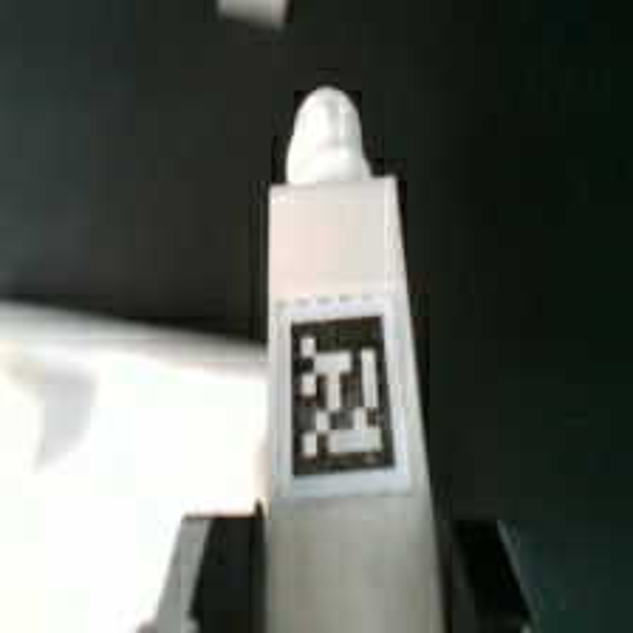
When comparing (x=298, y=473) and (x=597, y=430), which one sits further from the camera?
(x=597, y=430)

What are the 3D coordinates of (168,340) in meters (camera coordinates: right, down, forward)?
(-0.068, 0.007, 0.197)

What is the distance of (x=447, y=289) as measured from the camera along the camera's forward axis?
0.705ft

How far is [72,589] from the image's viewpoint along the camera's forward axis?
18.3 centimetres

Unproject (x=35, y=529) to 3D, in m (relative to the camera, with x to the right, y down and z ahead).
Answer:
(-0.117, 0.050, 0.183)

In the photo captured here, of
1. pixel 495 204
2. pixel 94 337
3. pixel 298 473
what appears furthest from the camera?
pixel 495 204

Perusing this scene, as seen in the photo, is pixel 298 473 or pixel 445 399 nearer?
pixel 298 473

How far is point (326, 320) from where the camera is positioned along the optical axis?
8.9 centimetres

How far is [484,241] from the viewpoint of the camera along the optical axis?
21.9 cm

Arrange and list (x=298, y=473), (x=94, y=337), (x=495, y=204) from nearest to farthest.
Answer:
(x=298, y=473) → (x=94, y=337) → (x=495, y=204)

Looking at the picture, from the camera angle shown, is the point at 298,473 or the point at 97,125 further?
the point at 97,125

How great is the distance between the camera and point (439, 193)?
0.219m

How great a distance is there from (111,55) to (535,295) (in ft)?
0.692

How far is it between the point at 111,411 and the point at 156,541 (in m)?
0.036

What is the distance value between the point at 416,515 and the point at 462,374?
0.143 meters

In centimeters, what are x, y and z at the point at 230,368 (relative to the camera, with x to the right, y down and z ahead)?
(-4.0, 1.4, 19.4)

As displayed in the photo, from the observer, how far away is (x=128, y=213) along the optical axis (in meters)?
0.202

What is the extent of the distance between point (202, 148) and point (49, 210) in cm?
6.8

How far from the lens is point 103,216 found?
0.201 metres

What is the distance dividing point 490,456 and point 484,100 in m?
0.099

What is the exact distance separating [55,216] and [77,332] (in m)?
0.032

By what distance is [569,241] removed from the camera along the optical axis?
22.2 centimetres

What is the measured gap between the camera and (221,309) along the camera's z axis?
203 mm
